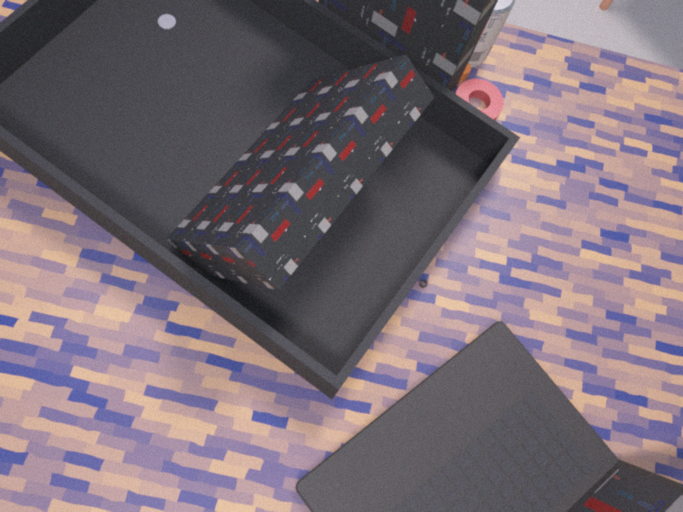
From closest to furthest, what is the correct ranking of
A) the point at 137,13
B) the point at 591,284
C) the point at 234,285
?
1. the point at 234,285
2. the point at 591,284
3. the point at 137,13

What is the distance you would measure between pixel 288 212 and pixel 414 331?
25.9cm

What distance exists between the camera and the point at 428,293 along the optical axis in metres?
0.85

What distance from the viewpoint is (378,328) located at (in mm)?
750

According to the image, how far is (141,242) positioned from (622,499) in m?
0.60

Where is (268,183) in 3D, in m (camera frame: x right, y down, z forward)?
(-0.078, -0.078, 0.714)

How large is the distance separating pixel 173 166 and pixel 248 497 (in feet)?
1.37

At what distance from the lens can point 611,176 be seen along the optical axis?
3.097 ft

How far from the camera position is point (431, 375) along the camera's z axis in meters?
0.81

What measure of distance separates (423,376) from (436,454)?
0.303ft

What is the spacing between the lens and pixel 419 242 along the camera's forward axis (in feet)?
2.86

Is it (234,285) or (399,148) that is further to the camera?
(399,148)

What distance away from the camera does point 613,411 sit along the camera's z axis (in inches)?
32.56

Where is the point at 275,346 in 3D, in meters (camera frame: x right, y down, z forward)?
(-0.074, 0.102, 0.751)

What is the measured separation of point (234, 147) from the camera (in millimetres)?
887

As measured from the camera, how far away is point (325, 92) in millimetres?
817

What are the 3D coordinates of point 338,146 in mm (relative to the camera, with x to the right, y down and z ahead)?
(-3, -113, 694)

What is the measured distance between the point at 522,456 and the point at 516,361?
0.11m

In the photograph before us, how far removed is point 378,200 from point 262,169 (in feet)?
0.62

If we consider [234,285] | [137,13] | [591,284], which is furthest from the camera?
[137,13]

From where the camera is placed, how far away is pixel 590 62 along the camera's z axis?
1.01 m
